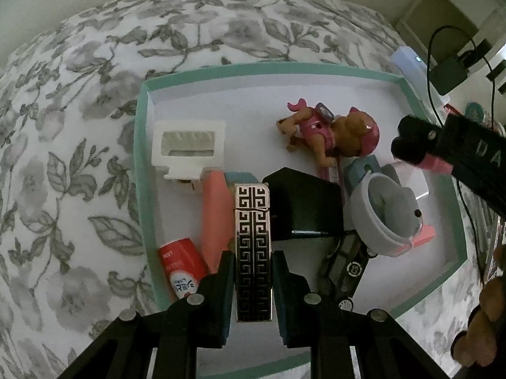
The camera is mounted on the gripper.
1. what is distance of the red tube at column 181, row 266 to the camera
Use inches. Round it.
5in or so.
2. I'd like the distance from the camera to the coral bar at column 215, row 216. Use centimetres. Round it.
I'd say 14cm.
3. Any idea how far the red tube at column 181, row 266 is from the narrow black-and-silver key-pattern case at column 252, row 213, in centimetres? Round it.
Roughly 6cm.
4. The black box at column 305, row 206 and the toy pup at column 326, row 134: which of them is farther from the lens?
The toy pup is more distant.
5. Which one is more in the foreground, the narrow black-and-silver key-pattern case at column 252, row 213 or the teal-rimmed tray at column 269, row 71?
The narrow black-and-silver key-pattern case, it seems.
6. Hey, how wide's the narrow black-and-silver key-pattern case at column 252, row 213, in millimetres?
It's about 18mm across.
